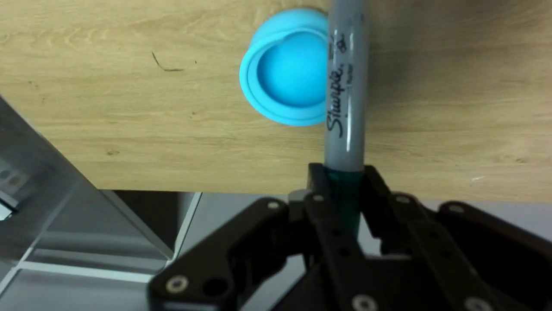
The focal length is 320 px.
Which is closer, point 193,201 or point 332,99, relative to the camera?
point 332,99

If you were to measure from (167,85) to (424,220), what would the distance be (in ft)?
1.227

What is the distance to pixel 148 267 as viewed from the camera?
93.0cm

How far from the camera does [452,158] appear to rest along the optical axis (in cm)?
42.0

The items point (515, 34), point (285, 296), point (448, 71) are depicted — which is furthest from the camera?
point (448, 71)

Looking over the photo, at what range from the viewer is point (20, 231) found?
0.923 m

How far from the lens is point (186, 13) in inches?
13.00

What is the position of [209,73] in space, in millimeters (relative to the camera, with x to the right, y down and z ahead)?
(-84, -101, 382)

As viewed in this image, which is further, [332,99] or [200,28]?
[200,28]

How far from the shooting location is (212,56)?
0.364 m

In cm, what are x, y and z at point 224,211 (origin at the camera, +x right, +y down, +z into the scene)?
(-19.8, 20.1, 115.9)

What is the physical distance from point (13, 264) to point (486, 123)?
1401mm

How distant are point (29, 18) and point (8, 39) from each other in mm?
56

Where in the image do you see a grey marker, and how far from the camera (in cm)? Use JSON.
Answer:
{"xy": [346, 95], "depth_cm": 15.1}

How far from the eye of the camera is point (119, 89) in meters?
0.426

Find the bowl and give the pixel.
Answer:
(289, 74)

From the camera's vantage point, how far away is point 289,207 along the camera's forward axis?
127 millimetres

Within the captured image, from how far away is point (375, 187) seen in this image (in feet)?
0.465

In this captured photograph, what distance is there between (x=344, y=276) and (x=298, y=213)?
0.161 ft
